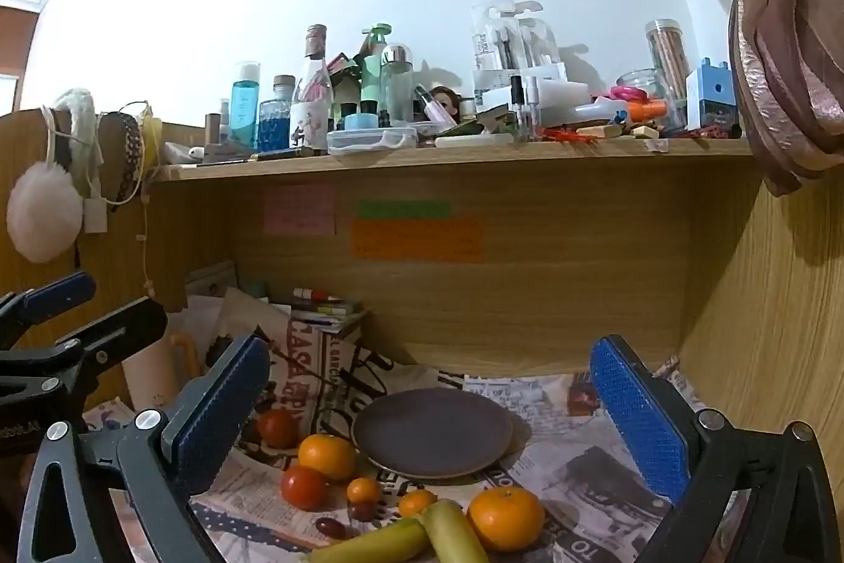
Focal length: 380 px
If this shot were displayed unmirrored, unlike a selfie preview, is the orange sticky note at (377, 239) on the right or left of the large orange at (506, 518)?
a) right
b) left
b
Suppose the large orange at (506, 518) is centered in the frame; which way should the camera turn to center the orange sticky note instead, right or left?
a) right
b) left
b
If your eyes travel up the frame, which of the large orange at (506, 518) or the orange sticky note is the final one they meet?
a) the orange sticky note
b) the large orange
a
If the true camera distance of the large orange at (506, 518) were mistakenly recorded as the distance of the orange sticky note, would the recorded value for the orange sticky note be too low or too high?
a) too low
b) too high
a
Would `dist(the large orange at (506, 518)) < dist(the orange sticky note)` evaluate to true, with dist measured from the camera?
a) no
b) yes
b
